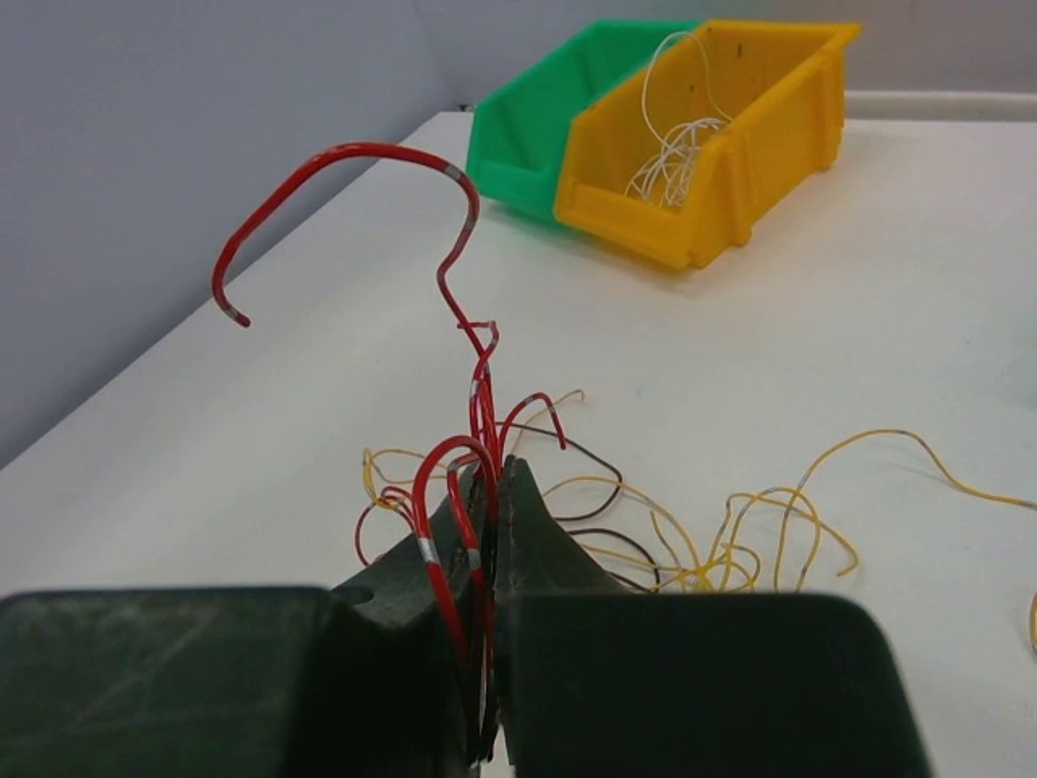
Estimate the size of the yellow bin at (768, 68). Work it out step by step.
True span ≈ 19.7 cm
Opposite edges: (590, 232), (859, 30)
Span in the image = √((859 − 590)² + (232 − 30)²) = 336 px
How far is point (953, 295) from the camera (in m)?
0.32
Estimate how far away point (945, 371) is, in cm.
29.3
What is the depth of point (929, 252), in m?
0.34
